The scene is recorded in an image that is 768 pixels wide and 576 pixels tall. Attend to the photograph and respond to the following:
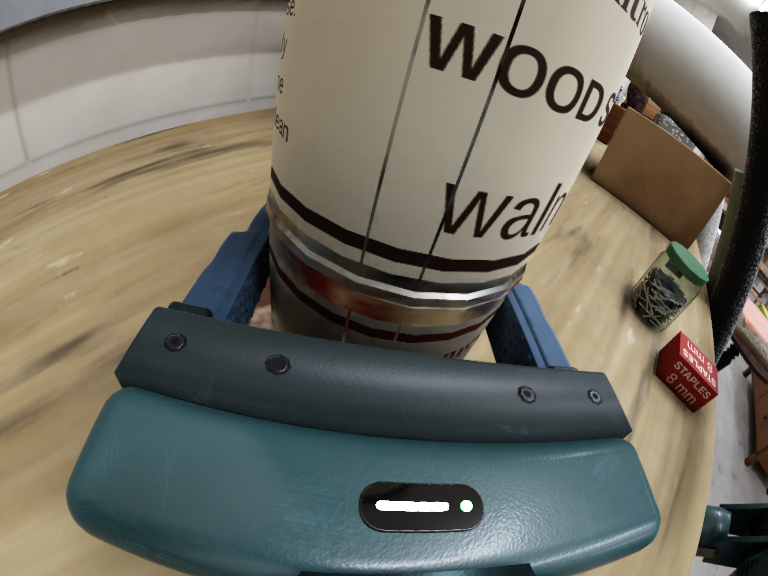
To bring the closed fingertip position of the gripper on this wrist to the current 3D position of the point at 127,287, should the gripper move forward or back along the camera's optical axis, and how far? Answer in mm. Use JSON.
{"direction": "forward", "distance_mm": 69}

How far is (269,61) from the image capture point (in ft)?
1.795

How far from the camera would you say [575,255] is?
1.337 ft

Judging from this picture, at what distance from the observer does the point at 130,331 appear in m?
0.197

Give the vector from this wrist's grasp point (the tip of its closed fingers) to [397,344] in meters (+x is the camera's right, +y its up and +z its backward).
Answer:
(0.004, -0.036, 0.059)

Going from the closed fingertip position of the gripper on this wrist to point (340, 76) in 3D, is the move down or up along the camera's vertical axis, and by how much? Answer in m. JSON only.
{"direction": "up", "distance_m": 0.016}

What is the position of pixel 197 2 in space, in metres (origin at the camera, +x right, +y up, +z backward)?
(-0.307, 0.470, -0.365)

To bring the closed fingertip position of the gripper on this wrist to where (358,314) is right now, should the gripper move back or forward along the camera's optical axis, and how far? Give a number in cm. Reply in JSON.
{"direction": "back", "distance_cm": 6.6}

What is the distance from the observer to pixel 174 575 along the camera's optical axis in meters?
0.107

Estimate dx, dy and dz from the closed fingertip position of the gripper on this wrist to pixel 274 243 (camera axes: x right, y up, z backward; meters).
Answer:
(-0.032, -0.007, 0.054)

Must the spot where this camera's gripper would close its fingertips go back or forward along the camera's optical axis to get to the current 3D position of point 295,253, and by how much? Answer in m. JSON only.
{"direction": "back", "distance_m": 0.068}

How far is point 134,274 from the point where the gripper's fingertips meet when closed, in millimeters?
221

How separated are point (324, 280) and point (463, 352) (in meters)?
0.057

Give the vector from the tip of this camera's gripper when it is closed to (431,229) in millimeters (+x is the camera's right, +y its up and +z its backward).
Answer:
(9, -9, 86)

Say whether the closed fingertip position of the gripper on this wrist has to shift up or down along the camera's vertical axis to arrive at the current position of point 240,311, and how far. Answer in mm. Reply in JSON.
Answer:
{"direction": "down", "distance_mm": 27}

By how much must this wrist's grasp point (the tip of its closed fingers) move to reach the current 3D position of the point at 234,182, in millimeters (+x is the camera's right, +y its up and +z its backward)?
(-168, 98, -197)

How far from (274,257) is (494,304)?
0.219 feet

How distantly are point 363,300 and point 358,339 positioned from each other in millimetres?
15

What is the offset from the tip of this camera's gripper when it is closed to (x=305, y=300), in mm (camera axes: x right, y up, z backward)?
(-21, -24, 59)

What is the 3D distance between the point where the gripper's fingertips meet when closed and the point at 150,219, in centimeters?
26.6
